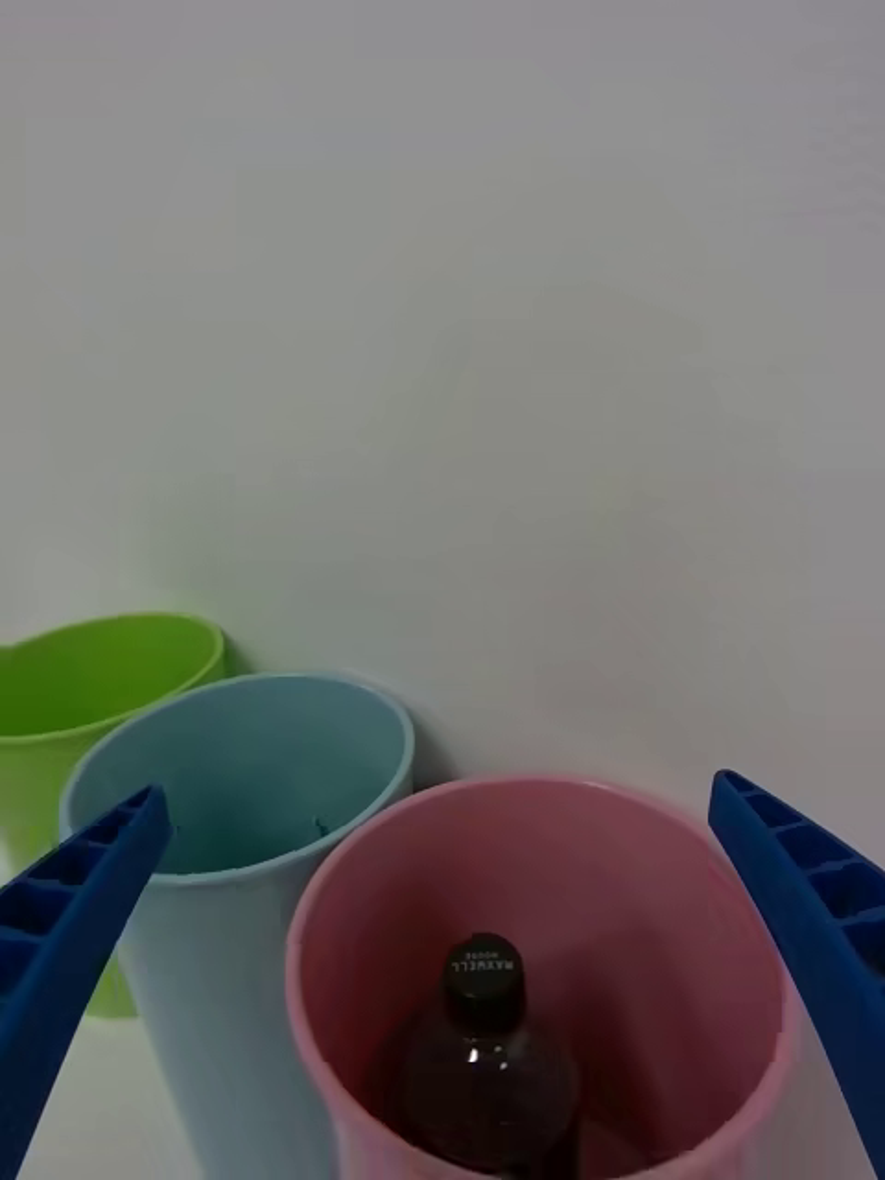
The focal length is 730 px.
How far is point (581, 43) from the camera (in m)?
0.228
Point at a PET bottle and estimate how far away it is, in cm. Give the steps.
Position in the image: (483, 1059)
Endpoints: (419, 1019), (576, 1105)
Apparent size = √((576 - 419)² + (1105 - 1019)²) = 179 px
True size ≈ 6.2 cm
Depth = focal length × true size / apparent size = 730 × 6.2 / 179 = 25.3 cm
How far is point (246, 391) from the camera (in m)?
0.394
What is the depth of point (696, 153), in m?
0.217
